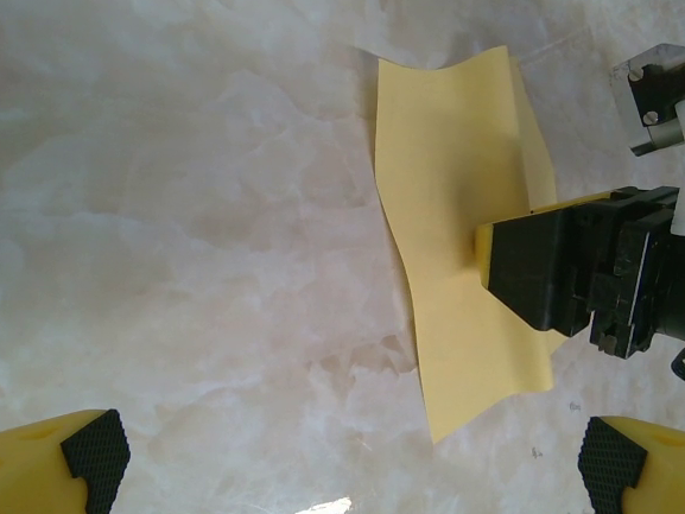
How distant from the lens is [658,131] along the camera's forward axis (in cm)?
18.8

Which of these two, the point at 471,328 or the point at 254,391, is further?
the point at 471,328

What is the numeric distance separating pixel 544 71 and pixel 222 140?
261 millimetres

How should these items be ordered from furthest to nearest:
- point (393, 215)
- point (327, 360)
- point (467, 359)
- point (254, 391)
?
point (467, 359) → point (393, 215) → point (327, 360) → point (254, 391)

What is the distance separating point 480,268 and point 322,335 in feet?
0.317

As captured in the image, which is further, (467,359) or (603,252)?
(467,359)

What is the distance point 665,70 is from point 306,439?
0.209 m

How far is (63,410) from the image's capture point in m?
0.147

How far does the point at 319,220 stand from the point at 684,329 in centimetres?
16.0

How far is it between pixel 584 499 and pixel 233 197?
31.7 cm

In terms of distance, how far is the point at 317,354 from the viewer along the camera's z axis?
20.4 centimetres

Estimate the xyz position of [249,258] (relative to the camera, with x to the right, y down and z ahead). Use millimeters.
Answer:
(-37, 1, 190)

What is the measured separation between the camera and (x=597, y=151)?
37.5 centimetres

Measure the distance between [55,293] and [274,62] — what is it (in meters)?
0.128

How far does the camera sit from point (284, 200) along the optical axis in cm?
20.2

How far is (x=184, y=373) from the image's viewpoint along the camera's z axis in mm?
170

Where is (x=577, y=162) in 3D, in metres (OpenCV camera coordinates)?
(0.181, -0.073, 0.355)

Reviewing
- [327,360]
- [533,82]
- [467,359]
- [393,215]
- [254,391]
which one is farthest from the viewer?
[533,82]

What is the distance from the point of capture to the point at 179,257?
17.4 cm

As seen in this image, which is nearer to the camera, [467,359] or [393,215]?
[393,215]

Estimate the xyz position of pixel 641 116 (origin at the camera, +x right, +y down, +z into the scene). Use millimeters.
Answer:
(124, -58, 191)

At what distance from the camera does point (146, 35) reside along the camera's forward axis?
0.571 feet

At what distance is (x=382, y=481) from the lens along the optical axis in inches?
8.58
